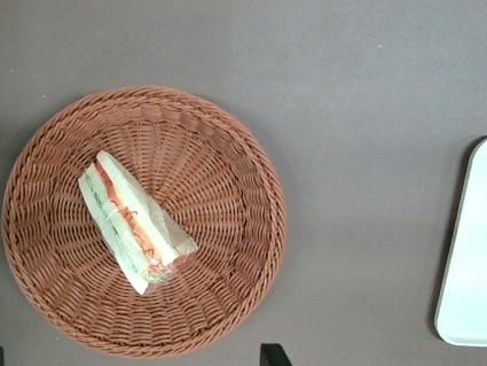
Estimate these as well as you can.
[request] Is the width of the basket above 17 cm? (Y/N)
[reply] Y
[request] Depth to the sandwich, please. Answer in cm.
[reply] It's about 41.5 cm away.
[request] How far is the sandwich at [133, 223] from the basket at [49, 272] in cm?
[reply] That's roughly 14.4 cm.
